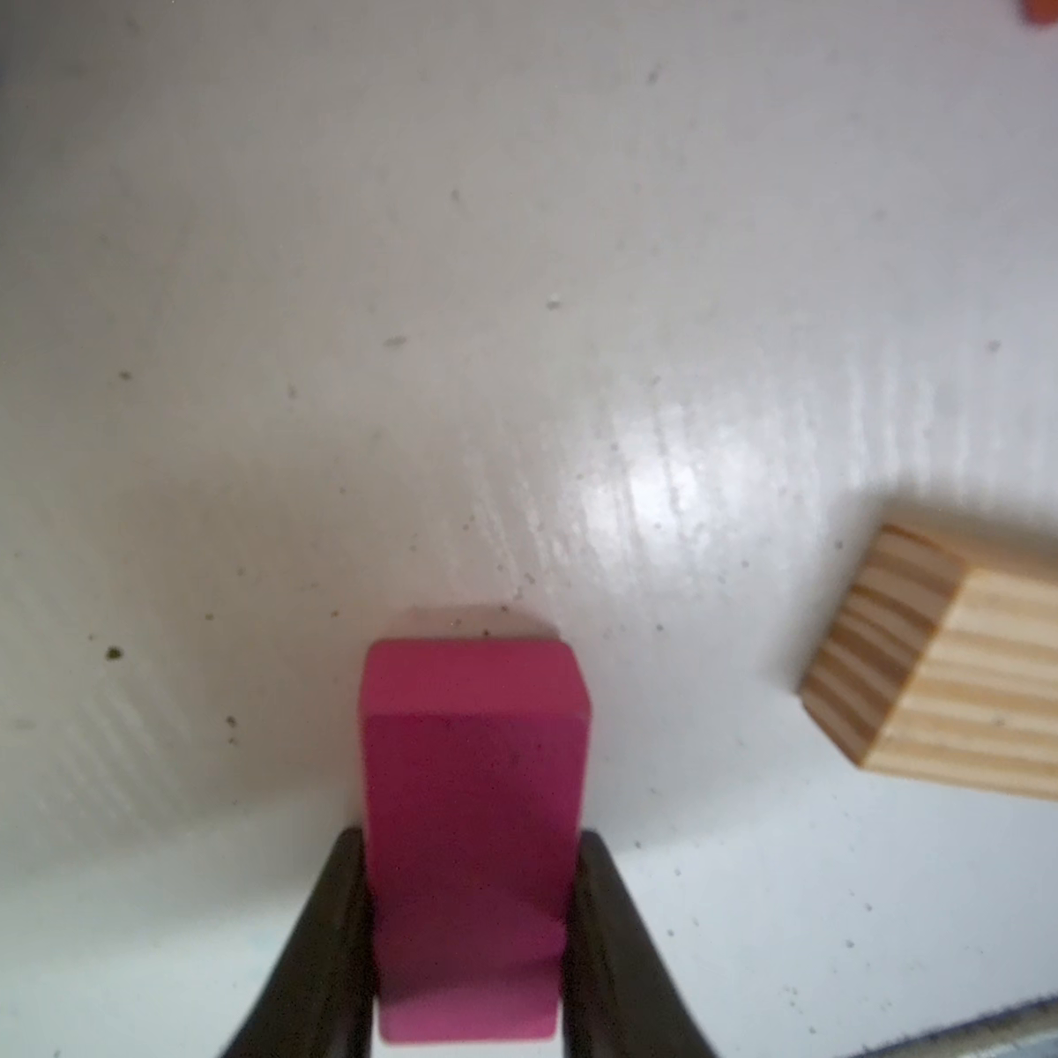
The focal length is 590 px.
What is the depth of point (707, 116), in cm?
6.0
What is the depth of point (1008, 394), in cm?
7.4
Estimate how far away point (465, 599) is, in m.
0.079
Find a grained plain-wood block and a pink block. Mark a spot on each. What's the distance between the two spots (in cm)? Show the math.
Grained plain-wood block: pixel (1005, 670), depth ≈ 7.5 cm
Pink block: pixel (476, 711), depth ≈ 6.9 cm
Offset across the image ≈ 6.7 cm
Depth offset = 7.5 - 6.9 = 0.6 cm
Total distance = sqrt(offset across the image^2 + depth offset^2) = sqrt(6.7^2 + 0.6^2) = 6.7 cm
